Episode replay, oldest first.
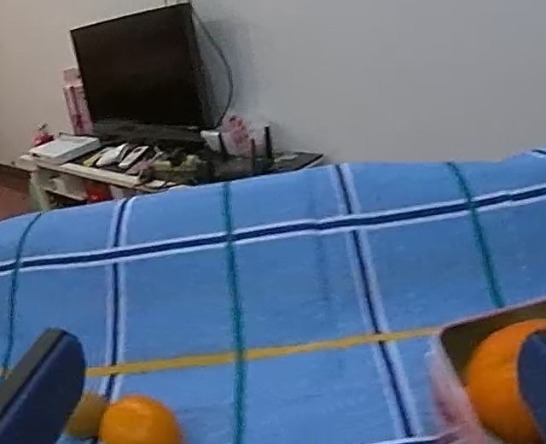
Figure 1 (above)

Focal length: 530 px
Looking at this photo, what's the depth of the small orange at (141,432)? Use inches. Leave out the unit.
8
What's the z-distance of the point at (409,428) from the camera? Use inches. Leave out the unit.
9
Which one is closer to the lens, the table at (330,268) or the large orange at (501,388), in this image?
large orange
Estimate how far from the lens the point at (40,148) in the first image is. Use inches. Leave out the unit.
89
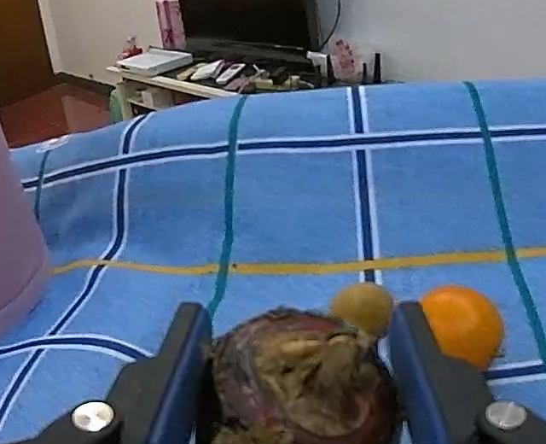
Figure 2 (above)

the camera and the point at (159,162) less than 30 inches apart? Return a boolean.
True
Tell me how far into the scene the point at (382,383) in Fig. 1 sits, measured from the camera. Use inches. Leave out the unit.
10
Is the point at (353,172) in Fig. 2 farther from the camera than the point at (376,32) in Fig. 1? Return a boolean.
False
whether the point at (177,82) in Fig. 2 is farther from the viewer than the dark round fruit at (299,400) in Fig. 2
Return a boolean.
True
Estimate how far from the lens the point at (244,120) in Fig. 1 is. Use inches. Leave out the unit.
69
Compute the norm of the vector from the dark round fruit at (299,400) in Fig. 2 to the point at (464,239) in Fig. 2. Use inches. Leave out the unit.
8
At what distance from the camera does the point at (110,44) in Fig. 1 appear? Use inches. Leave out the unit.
75
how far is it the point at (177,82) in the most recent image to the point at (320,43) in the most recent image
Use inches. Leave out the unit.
23
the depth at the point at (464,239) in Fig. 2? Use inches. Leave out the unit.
11
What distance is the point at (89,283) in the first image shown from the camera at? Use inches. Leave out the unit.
13
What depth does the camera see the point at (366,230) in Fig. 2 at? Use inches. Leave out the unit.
11
